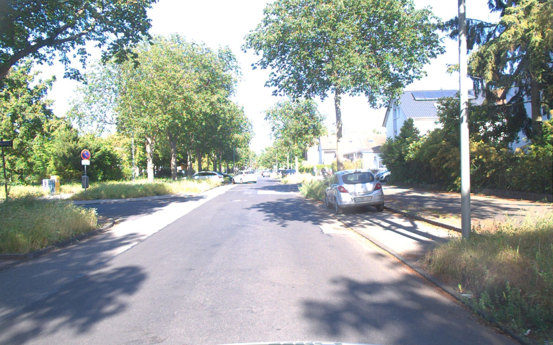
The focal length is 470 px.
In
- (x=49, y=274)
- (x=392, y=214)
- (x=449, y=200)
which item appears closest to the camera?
(x=49, y=274)

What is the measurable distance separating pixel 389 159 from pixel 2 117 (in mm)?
26532

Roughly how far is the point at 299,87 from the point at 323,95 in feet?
8.53

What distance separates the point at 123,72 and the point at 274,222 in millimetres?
18607

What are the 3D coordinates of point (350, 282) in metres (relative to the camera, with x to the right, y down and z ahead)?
(0.97, 1.51, 6.52)

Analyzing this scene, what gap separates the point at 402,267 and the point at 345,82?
13.0 metres

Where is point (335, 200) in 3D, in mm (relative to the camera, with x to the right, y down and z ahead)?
(1991, 1064, 17040)

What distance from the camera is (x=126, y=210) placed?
1939cm

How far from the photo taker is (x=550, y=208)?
1301 centimetres

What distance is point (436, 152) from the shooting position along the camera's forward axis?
24890 mm

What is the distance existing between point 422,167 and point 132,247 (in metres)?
21.4

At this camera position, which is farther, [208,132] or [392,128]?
[392,128]

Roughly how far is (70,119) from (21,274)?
29903 millimetres

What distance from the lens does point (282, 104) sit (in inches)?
2081

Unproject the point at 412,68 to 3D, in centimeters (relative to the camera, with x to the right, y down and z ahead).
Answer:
(609, -448, 2160)

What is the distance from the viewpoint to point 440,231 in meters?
10.7

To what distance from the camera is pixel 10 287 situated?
6716 mm

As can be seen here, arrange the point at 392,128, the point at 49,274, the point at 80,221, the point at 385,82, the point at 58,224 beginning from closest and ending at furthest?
the point at 49,274 < the point at 58,224 < the point at 80,221 < the point at 385,82 < the point at 392,128

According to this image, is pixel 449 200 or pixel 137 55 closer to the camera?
pixel 137 55

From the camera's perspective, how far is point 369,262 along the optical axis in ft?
26.1

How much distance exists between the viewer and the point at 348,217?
49.4ft

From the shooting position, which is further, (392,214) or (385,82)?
(385,82)

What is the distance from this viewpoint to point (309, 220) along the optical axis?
14.5 metres
